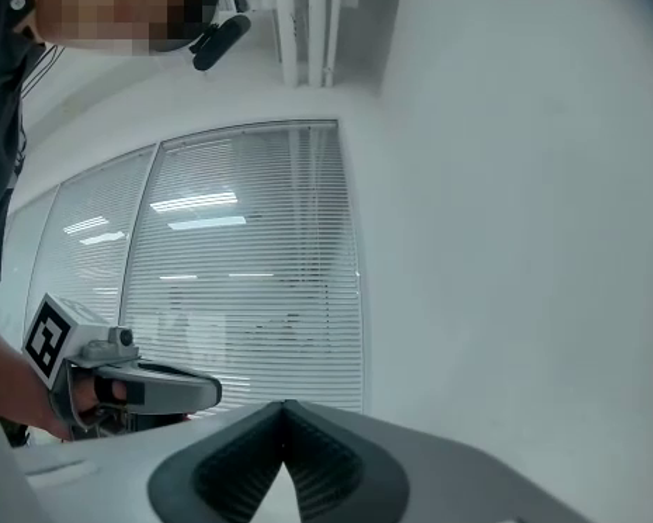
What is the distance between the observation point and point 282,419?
83mm

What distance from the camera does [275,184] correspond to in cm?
99.3

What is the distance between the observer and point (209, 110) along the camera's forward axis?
1.146 m

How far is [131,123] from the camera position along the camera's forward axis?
1114mm

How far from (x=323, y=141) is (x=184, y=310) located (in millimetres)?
1098

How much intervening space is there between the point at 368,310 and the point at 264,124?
1.133m

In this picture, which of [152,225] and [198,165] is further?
[198,165]

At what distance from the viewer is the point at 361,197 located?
996mm

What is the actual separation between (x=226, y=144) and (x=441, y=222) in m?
1.155

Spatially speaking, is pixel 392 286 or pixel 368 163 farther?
pixel 368 163

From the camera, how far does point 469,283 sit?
660mm

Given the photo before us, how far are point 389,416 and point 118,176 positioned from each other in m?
1.967

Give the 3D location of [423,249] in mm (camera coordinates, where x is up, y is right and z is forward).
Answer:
(57, 415, 909)

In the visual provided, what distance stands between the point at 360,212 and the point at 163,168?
1114mm

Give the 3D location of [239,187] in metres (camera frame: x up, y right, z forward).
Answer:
(0.371, -0.410, 0.971)

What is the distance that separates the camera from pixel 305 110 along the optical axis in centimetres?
118.2

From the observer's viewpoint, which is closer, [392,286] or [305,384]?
[305,384]

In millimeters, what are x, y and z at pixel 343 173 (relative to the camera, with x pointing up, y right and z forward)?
(434, 91, 1053)

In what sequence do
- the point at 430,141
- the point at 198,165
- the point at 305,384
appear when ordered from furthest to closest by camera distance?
the point at 198,165, the point at 430,141, the point at 305,384

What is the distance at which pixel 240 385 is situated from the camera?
27.42 inches

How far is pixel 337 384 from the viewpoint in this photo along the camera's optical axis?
0.747 meters

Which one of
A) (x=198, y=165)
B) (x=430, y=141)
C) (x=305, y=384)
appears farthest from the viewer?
(x=198, y=165)

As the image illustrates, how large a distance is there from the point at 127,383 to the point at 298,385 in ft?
2.431
